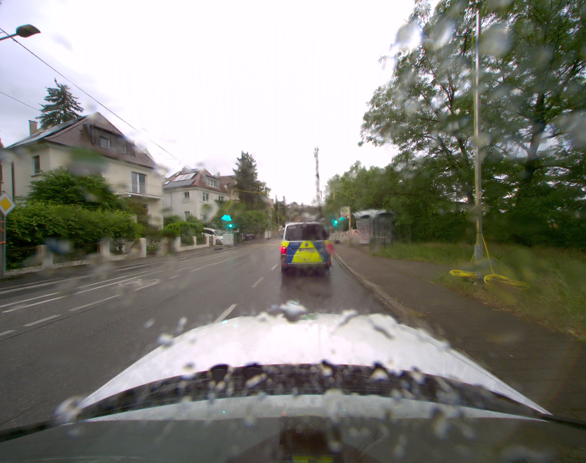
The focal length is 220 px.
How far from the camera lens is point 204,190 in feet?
116

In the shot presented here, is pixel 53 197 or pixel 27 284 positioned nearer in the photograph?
pixel 27 284

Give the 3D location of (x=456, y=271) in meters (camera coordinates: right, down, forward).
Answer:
(3.69, 0.94, 5.07)

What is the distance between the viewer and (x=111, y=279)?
7.28m

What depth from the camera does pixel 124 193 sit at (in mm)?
19531

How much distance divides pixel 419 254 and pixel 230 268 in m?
8.79

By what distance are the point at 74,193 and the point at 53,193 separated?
0.85 m

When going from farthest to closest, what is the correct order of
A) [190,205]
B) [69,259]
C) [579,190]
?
[190,205] → [69,259] → [579,190]

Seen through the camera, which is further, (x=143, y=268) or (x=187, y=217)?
(x=187, y=217)

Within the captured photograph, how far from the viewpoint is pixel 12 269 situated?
25.3 feet

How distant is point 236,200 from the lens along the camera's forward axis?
2279 inches

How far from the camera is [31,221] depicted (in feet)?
27.0

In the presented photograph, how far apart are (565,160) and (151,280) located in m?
19.6

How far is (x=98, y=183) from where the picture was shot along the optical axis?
14344 mm

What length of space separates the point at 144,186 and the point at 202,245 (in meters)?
8.88

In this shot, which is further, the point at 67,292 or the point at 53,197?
the point at 53,197

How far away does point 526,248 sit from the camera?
1025 centimetres

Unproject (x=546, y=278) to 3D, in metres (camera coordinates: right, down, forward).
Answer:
(4.73, 0.90, 4.15)

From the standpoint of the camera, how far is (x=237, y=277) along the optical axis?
768 cm

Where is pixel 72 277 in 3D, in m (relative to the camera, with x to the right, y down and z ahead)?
(-7.54, 1.58, 7.37)

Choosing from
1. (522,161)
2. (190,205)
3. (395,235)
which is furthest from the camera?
(190,205)

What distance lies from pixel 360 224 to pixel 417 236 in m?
5.07

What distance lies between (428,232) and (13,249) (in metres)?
21.5
